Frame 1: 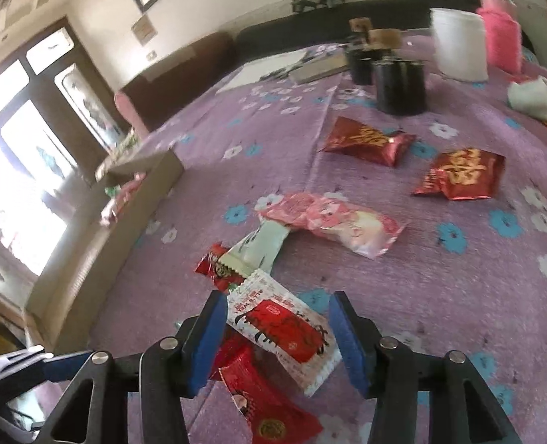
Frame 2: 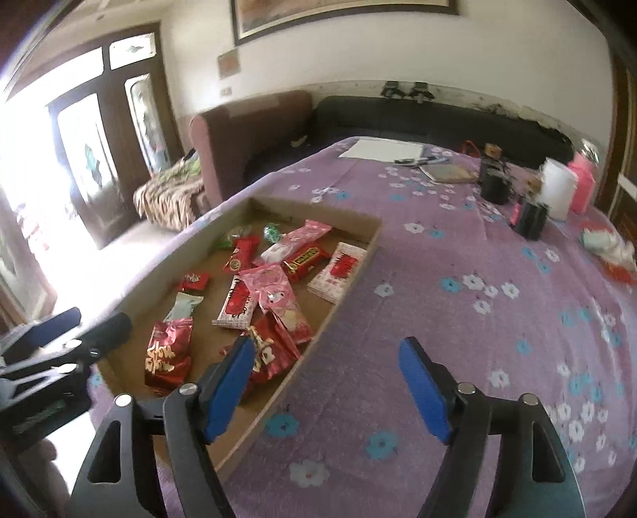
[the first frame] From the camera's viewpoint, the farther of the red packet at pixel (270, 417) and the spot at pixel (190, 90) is the spot at pixel (190, 90).
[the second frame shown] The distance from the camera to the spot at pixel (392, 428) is 14 centimeters.
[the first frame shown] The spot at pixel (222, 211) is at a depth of 21 centimeters.
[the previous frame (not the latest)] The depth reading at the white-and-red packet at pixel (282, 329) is 11 centimeters.
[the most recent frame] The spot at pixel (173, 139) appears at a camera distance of 233 centimeters.
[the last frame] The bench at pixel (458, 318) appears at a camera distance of 20 centimeters.
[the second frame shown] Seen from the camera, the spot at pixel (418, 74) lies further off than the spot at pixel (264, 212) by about 77 centimeters.
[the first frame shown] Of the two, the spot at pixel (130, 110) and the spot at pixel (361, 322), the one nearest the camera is the spot at pixel (361, 322).
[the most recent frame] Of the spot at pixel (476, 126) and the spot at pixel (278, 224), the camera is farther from the spot at pixel (476, 126).
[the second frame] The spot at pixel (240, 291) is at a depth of 23 centimeters.
